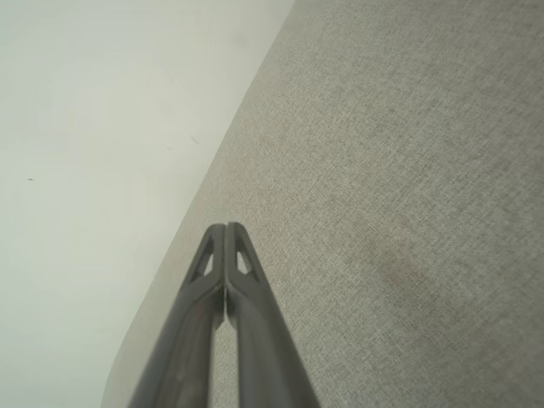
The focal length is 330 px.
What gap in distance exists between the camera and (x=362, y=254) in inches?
6.89

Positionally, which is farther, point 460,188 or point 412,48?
point 412,48

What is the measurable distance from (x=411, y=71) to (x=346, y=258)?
11.0cm

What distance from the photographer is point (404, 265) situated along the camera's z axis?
0.504 ft

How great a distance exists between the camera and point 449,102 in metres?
0.17

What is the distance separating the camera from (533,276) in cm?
11.5

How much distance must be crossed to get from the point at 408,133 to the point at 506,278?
0.09 metres

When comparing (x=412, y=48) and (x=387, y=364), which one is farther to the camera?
(x=412, y=48)

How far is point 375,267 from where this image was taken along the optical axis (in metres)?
0.17

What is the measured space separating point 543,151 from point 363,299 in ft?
0.31

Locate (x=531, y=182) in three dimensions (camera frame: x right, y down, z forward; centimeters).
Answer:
(9.3, -0.8, 12.5)

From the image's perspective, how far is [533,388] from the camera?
0.338 ft

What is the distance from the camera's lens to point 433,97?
6.81 inches

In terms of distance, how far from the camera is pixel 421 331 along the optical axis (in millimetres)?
137

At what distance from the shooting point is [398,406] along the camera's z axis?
132 mm

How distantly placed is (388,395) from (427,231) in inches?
2.88

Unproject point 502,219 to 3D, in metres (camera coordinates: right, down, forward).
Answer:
(0.086, 0.006, 0.128)

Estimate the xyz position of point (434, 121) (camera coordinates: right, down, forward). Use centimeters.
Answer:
(7.8, -4.0, 16.8)

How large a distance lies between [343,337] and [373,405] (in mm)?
33

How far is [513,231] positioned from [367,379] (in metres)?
0.09
